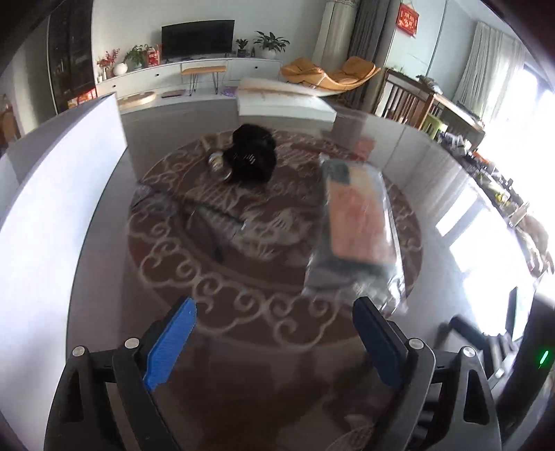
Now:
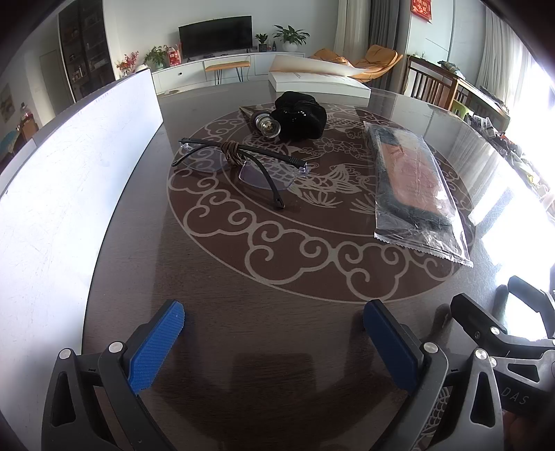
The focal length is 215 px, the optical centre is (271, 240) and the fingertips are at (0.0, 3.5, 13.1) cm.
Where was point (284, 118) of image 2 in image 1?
[234, 163]
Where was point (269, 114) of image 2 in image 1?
[221, 153]
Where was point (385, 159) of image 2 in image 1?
[331, 205]
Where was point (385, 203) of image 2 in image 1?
[319, 257]
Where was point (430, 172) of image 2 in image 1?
[377, 216]
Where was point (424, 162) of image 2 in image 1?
[372, 204]
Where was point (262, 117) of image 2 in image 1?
[215, 157]
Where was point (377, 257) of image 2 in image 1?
[305, 309]
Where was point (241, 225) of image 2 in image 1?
[187, 277]
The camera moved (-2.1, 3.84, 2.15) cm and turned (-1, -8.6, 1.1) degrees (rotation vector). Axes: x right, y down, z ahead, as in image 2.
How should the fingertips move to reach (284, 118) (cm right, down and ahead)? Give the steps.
Same point in image 1: (234, 163)
Lens distortion: too large to triangulate
Estimated depth ≈ 18.7 cm
Right of the camera ≈ 1.3 cm
Down from the camera ≈ -12.0 cm
From the fingertips = (right, down, depth) − fingertips = (1.3, -12.0, 18.7) − (0.0, 3.5, 13.1) = (1.3, -15.5, 5.6) cm
Between the fingers? no
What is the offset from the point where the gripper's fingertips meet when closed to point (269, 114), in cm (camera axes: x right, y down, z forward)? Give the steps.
Same point in image 1: (221, 153)
Lens distortion: too large to triangulate
Estimated depth ≈ 20.4 cm
Right of the camera ≈ -0.3 cm
Down from the camera ≈ -13.6 cm
From the fingertips = (right, down, depth) − fingertips = (-0.3, -13.6, 20.4) − (0.0, 3.5, 13.1) = (-0.3, -17.1, 7.3) cm
Between the fingers? no
